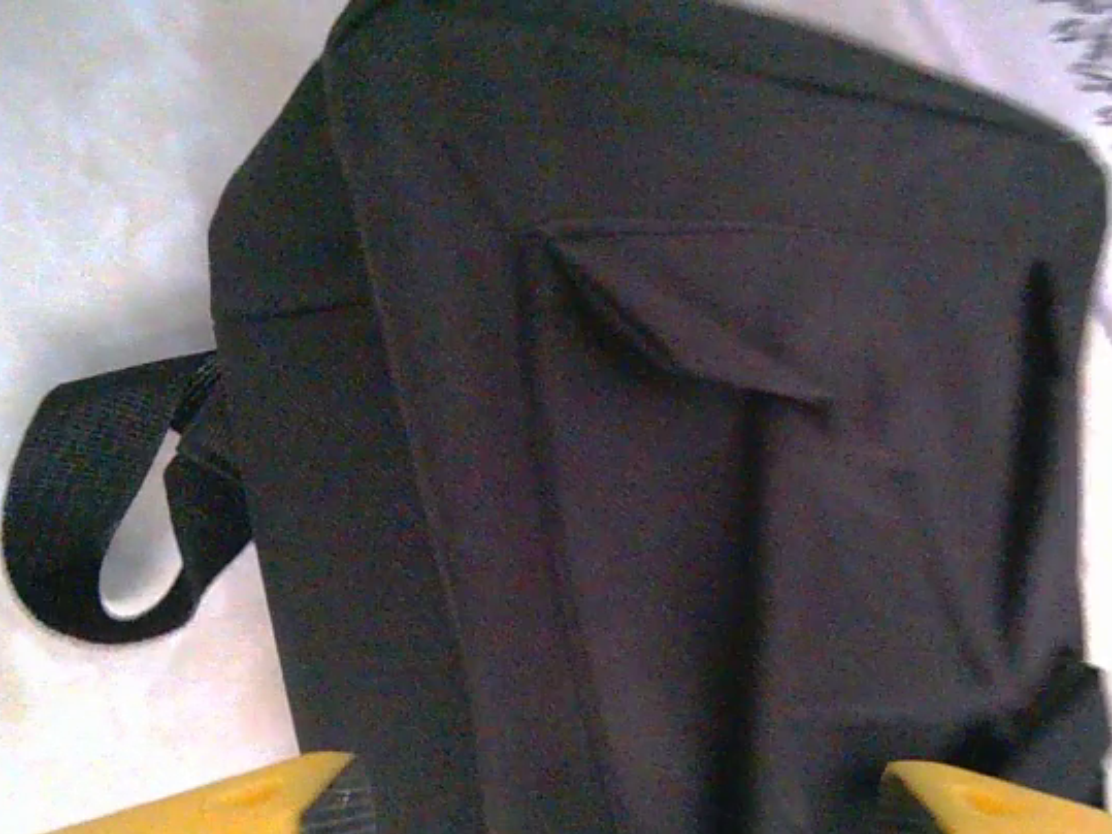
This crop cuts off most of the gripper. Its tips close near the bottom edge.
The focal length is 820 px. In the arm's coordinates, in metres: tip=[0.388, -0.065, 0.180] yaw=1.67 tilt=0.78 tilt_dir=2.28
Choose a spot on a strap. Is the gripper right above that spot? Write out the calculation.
Strap: at (95, 434)
Going straight down, the gripper lands at: (236, 604)
Offset right in the image ~ -0.035 m
Offset up in the image ~ 0.045 m
Image right, in the arm's axes = (cos(yaw), sin(yaw)) = (cos(1.67), sin(1.67)) = (-0.099, 0.995)
Image up, in the arm's axes = (-sin(yaw), cos(yaw)) = (-0.995, -0.099)
Move = offset right * image right + offset up * image up = -0.035 * (-0.099, 0.995) + 0.045 * (-0.995, -0.099) = (-0.041, -0.039) m
Target = tip + move = (0.388, -0.065) + (-0.041, -0.039) = (0.347, -0.104) m
Length of the move = sqrt((-0.041)**2 + (-0.039)**2) = 0.057 m
Lined up (within 0.02 m)? 0.057 >= 0.02, so no
